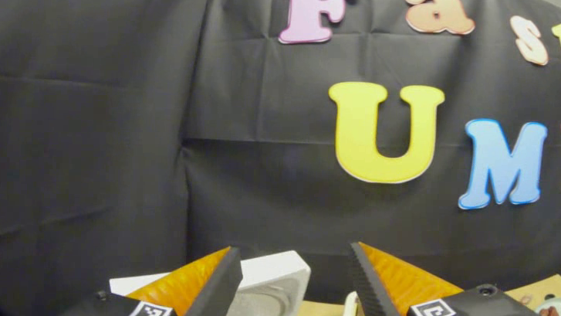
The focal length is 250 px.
- Camera-wise, the spot at (288, 117) or the spot at (132, 303), which is closer?
- The spot at (132, 303).
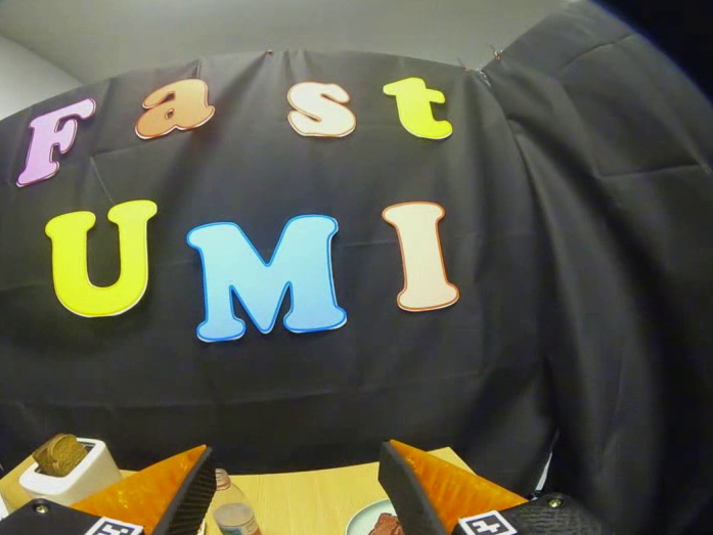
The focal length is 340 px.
- Camera-wise, the spot at (75, 488) or the spot at (138, 503), which is closer?
- The spot at (138, 503).
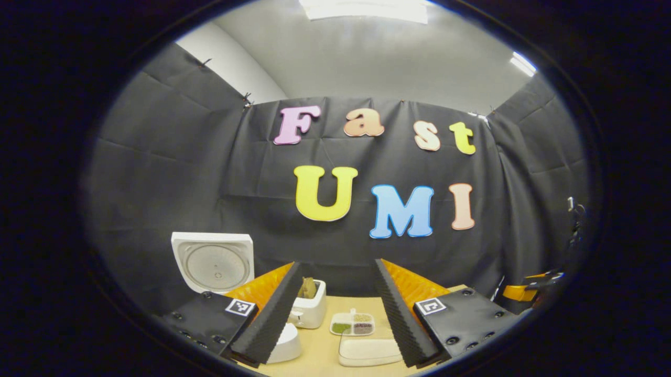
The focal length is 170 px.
- Camera-wise, the spot at (443, 148) or the spot at (407, 83), which is closer?
- The spot at (443, 148).
